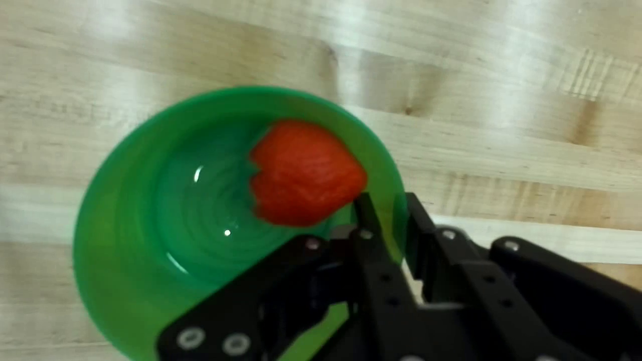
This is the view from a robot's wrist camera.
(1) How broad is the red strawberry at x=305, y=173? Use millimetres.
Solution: 44
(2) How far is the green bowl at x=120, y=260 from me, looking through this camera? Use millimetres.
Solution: 145
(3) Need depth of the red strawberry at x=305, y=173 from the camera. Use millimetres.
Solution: 141
